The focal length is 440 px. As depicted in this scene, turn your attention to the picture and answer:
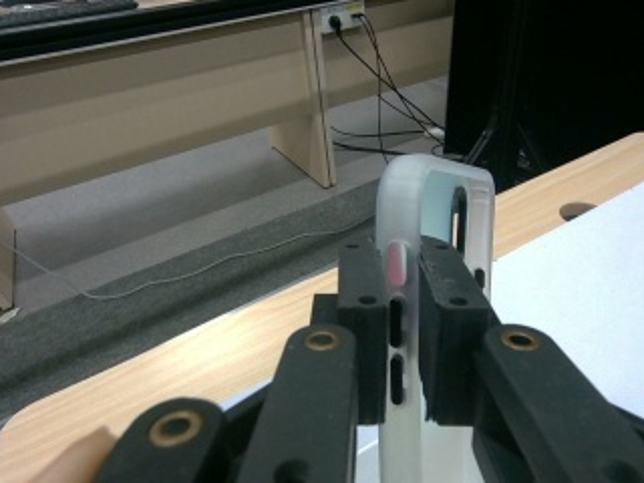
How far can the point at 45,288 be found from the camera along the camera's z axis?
1543 mm

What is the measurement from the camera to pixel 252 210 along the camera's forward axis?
1.766 metres

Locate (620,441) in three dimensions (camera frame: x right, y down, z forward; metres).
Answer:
(0.034, 0.023, 0.047)

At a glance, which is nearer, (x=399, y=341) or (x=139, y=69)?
(x=399, y=341)

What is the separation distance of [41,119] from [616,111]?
1.564 metres

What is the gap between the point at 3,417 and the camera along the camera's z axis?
1.151 m

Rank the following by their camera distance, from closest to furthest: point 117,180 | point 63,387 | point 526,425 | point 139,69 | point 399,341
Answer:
point 526,425 < point 399,341 < point 63,387 < point 139,69 < point 117,180

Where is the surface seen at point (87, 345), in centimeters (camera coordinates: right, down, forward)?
(-67.1, 29.9, 131.0)

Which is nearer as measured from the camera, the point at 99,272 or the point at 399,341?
the point at 399,341

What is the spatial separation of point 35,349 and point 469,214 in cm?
151.0

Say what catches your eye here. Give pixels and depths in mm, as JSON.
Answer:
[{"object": "thin case", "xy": [435, 202], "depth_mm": 124}, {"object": "wooden bench", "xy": [135, 91], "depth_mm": 1344}]

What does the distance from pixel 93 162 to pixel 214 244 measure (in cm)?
46.0

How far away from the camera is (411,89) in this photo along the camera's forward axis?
1926mm

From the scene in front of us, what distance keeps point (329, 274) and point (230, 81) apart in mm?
1200

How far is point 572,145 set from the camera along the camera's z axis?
124.3 cm

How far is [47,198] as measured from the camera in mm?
2086

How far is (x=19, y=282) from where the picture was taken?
5.214ft

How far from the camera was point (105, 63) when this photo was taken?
4.178 feet
